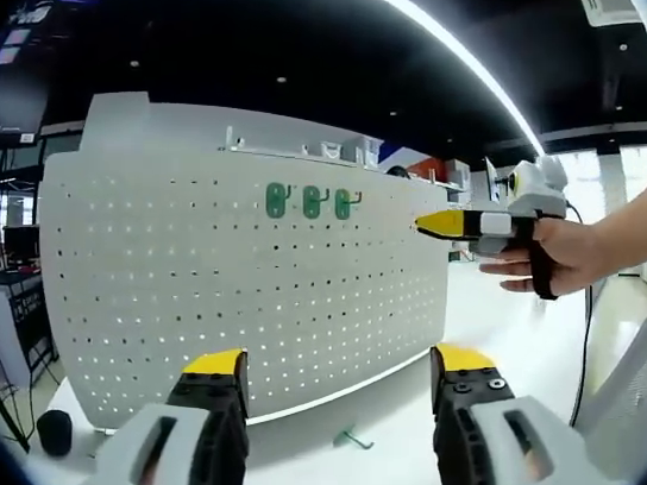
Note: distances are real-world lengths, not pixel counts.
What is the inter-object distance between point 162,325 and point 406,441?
13.21 inches

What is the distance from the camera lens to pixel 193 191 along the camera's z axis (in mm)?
254

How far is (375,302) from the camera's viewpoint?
15.78 inches

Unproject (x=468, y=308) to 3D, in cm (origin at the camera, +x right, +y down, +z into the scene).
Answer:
(50.6, 23.9, 76.2)

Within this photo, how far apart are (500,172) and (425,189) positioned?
221.90 inches

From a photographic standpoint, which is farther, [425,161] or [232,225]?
[425,161]

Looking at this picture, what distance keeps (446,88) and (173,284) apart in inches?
131.18

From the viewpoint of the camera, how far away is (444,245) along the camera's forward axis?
1.675ft

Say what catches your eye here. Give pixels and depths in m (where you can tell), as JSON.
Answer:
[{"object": "small dark cylinder", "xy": [55, 432]}, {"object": "white pegboard panel", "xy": [167, 289], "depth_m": 0.241}, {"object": "white tabletop", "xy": [512, 360], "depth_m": 0.373}, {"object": "small green hook", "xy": [353, 438], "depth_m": 0.258}]

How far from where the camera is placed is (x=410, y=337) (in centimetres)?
45.8

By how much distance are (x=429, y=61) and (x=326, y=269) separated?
275.1 centimetres

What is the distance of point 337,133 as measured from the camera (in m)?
3.303

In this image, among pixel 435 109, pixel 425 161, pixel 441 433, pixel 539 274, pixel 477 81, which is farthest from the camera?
pixel 425 161

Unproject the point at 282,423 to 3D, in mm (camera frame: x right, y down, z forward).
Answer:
(-63, 264, 294)

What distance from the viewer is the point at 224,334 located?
0.276 meters

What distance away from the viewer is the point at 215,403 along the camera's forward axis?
68mm

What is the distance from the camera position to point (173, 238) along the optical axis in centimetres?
24.5

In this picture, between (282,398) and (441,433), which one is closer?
(441,433)
